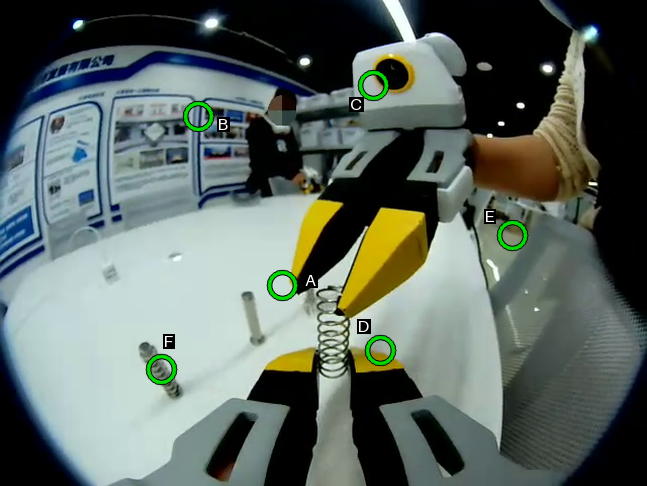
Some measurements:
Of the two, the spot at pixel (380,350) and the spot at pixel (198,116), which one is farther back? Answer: the spot at pixel (198,116)
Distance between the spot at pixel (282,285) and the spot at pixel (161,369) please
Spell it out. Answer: twenty-two centimetres
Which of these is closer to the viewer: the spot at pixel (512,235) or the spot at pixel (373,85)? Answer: the spot at pixel (373,85)
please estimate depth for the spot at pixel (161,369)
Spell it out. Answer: eleven centimetres
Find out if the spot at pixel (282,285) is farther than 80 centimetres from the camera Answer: no
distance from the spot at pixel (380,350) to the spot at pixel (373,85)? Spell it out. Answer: twenty-two centimetres
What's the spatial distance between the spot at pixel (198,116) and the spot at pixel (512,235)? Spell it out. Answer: five hundred sixty-five centimetres
